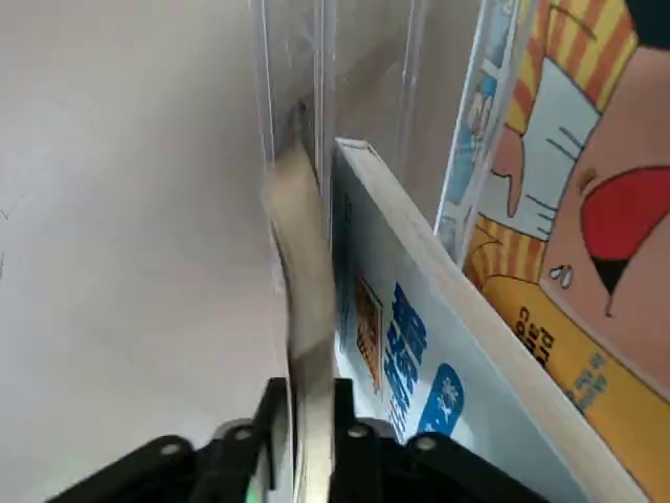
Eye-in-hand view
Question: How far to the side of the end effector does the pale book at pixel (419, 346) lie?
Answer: right 40 mm

